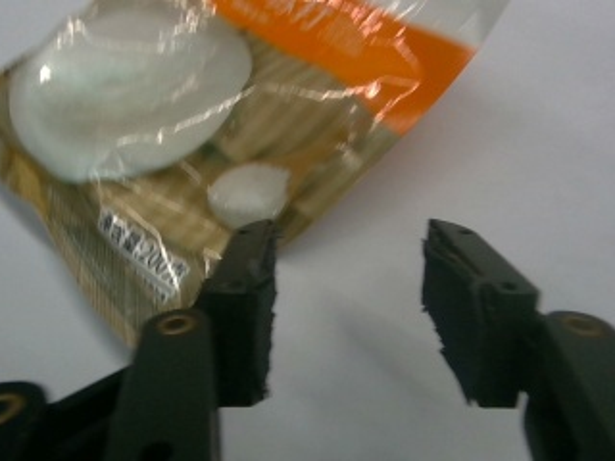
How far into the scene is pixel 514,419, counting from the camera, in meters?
roughly 0.139 meters
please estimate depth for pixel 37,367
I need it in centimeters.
roughly 14.6 centimeters
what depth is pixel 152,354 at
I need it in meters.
roughly 0.063 meters
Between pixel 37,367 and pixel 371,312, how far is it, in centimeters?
roughly 12.0 centimeters
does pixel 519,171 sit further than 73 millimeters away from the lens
yes
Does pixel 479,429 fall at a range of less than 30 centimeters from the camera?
yes
